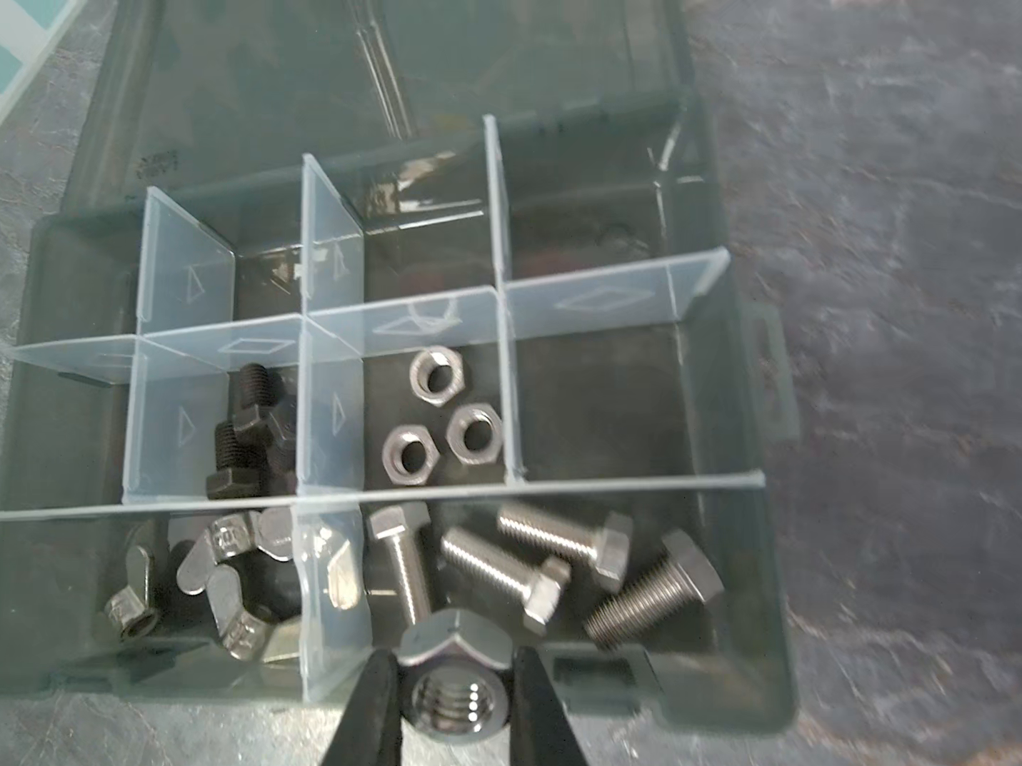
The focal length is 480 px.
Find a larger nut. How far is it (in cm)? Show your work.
Position in the image: (455, 652)
Endpoints: (402, 672), (503, 679)
Size in pixels = √((503 - 402)² + (679 - 672)²) = 101 px
Real size ≈ 1.8 cm
Depth = focal length · real size / size in pixels = 480 · 1.8 / 101 = 8.6 cm
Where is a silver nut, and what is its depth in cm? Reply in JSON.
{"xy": [431, 358], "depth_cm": 21.2}
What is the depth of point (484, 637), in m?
0.090
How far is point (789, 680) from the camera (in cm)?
13.5
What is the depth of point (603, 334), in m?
0.208
